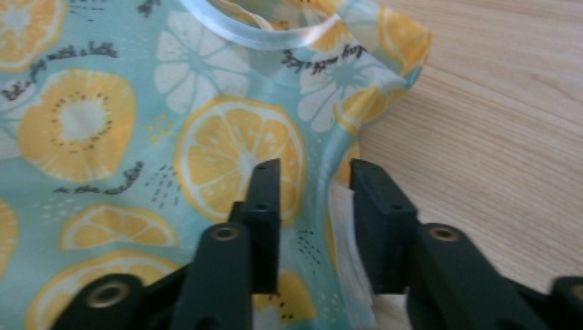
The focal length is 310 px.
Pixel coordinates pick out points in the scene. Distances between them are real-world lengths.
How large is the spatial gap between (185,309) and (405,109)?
126 mm

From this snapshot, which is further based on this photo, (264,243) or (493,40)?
(493,40)

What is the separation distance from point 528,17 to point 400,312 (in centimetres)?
15.7

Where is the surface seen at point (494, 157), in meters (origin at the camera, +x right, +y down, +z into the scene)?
(0.083, -0.003, 0.125)

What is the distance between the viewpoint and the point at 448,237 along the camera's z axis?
0.067m

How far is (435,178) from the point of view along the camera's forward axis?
0.413ft

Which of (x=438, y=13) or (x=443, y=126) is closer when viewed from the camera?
(x=443, y=126)

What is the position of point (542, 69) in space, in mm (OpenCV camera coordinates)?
(114, -43, 139)

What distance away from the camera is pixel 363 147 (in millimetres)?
130

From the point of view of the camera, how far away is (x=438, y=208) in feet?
0.396

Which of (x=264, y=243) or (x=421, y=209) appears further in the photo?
(x=421, y=209)

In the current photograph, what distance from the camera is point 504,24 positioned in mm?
153

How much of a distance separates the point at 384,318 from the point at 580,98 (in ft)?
0.417

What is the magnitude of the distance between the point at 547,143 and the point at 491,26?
2.68 inches

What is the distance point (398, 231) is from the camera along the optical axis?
0.233 feet

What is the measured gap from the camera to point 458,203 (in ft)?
0.394

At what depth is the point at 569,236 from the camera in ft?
0.358

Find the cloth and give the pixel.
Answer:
[202,137]
